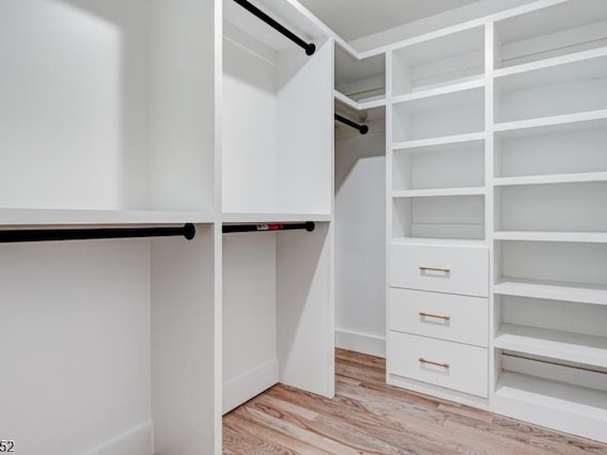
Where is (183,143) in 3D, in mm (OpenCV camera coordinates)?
(-443, -309, 1351)

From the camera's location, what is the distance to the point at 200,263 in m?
1.30

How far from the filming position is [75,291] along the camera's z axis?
1.26 meters

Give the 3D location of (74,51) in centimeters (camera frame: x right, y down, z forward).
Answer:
(-77, -59, 123)

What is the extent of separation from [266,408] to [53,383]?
3.27 ft

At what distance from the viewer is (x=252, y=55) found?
1.95 meters

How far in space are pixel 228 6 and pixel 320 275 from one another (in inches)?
54.0

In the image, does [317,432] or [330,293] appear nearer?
[317,432]

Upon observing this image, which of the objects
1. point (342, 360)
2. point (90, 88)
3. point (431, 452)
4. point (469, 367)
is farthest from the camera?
point (342, 360)

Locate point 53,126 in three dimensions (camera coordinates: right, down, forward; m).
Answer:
(-0.81, -0.33, 1.18)

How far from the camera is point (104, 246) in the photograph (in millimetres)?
1339

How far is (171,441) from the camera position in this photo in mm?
1417

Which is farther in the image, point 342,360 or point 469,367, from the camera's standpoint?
point 342,360

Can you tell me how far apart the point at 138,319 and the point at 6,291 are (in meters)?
0.46

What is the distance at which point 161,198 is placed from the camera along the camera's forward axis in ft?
4.60

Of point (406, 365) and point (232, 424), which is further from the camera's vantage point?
point (406, 365)

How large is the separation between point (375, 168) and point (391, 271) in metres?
0.88

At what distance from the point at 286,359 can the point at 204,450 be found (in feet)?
2.90

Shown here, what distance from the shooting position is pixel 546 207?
6.71 feet

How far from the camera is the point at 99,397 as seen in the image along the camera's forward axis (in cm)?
133

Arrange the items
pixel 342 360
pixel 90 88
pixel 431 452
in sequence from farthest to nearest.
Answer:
1. pixel 342 360
2. pixel 431 452
3. pixel 90 88

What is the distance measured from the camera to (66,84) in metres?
1.22

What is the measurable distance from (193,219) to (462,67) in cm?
196
